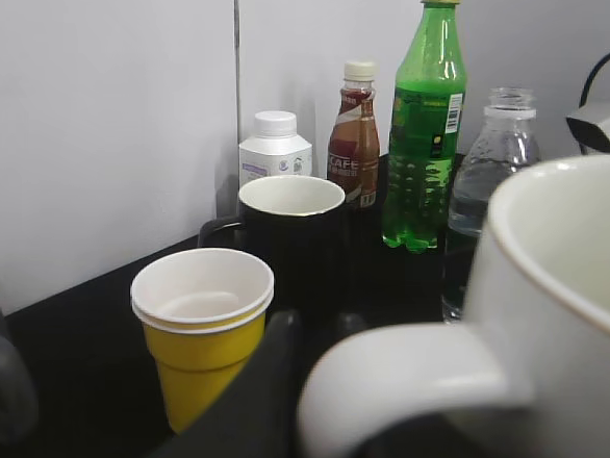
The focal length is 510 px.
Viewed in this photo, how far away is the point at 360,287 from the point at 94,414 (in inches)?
8.64

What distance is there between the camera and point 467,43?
2.539 ft

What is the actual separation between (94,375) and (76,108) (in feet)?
0.629

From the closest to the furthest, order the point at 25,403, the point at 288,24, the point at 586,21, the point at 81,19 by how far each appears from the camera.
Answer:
1. the point at 25,403
2. the point at 81,19
3. the point at 288,24
4. the point at 586,21

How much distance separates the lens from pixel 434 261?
1.554 ft

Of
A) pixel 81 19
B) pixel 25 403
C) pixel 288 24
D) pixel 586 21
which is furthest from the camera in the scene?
pixel 586 21

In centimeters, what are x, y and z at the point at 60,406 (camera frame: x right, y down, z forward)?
(-14.0, 10.2, 30.0)

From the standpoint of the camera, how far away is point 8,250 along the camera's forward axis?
36.7 centimetres

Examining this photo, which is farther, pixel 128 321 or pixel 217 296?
pixel 128 321

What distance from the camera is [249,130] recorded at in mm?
530

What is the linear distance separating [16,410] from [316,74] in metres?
0.470

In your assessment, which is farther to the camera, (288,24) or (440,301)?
(288,24)

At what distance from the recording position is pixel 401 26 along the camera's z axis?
72.8 centimetres

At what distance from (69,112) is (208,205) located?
16.9 centimetres

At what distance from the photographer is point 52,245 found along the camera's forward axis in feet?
1.289

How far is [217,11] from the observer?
17.98 inches

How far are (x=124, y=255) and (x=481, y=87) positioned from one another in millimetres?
590

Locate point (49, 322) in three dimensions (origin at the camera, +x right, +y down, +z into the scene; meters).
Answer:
(-0.183, 0.067, 0.373)

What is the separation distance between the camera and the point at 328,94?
24.70 inches

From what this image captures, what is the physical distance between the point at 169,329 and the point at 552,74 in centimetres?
67.6

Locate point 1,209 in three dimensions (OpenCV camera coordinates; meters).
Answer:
(-0.209, -0.013, 0.356)

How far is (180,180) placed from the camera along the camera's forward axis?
0.475m

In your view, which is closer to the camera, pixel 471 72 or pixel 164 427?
pixel 164 427
